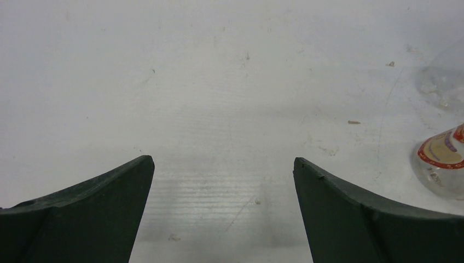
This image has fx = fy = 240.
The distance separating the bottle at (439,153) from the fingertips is 0.184 m.
